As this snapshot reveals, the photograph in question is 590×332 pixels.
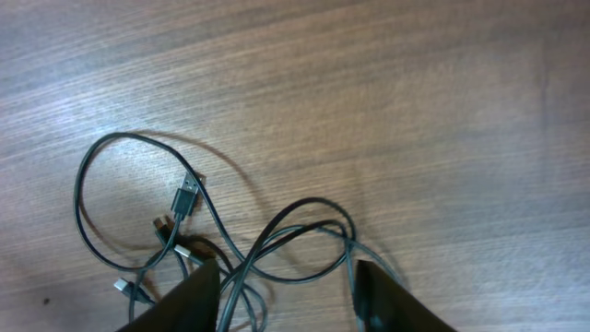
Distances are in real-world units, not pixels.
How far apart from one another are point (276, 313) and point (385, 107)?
0.574 feet

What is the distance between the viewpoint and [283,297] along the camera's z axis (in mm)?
230

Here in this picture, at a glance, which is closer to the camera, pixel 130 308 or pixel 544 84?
pixel 544 84

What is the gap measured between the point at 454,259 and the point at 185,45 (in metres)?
0.24

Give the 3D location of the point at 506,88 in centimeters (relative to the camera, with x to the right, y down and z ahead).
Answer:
(14.2, -5.1, 19.6)

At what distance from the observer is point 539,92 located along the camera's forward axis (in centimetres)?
19.4

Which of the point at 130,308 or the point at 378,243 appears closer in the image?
the point at 378,243

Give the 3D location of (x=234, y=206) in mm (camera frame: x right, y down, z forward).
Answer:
(-43, 30, 223)

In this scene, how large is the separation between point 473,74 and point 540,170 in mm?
80

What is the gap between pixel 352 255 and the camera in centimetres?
22.1

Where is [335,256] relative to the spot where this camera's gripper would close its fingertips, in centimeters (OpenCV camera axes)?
(3.2, 3.3, 12.7)

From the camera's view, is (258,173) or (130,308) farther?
(130,308)

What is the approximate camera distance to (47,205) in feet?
0.78

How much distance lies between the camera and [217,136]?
21.7 cm

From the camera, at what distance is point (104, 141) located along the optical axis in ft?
0.73

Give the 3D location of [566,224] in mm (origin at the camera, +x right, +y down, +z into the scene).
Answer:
(189, 41, 204)

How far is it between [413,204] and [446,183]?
0.03m

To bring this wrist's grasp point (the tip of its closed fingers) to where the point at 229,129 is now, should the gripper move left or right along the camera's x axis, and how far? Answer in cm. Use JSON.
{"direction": "left", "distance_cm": 4.5}

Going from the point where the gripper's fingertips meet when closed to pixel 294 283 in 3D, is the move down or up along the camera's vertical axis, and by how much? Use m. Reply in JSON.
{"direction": "down", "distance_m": 0.055}

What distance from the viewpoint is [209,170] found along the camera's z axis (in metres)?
0.22

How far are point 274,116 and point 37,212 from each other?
0.21m

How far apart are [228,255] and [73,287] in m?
0.14

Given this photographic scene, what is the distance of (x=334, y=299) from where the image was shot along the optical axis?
227mm

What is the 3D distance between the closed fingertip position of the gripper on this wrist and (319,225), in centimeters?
12.5

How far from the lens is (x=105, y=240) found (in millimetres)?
236
